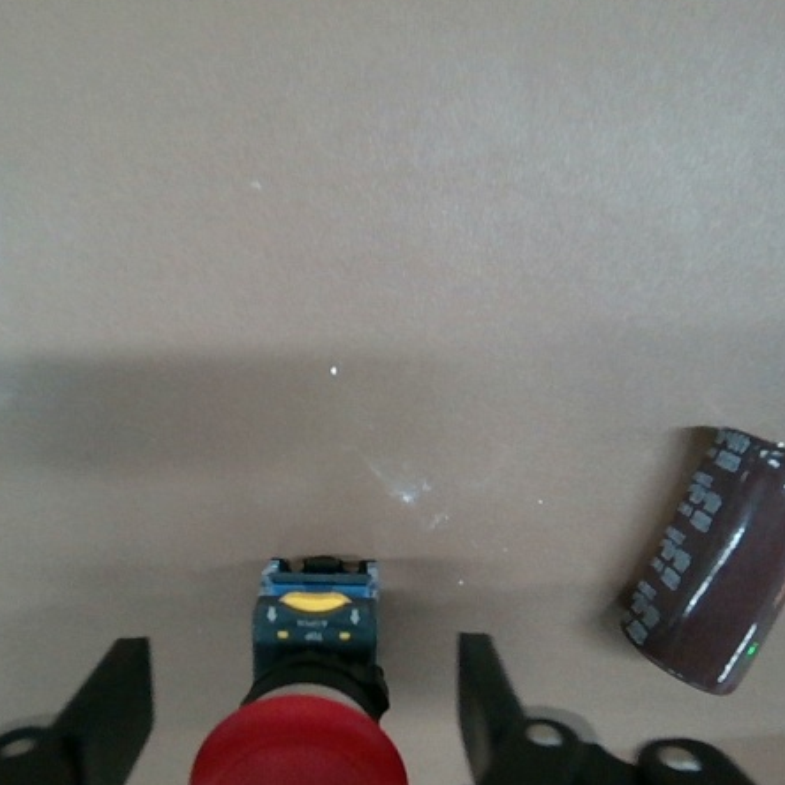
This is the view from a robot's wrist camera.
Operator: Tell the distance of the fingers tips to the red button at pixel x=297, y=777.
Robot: 0.055 m
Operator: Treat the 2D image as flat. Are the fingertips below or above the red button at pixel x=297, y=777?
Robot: above
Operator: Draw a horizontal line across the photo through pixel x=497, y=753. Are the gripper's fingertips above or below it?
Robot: above
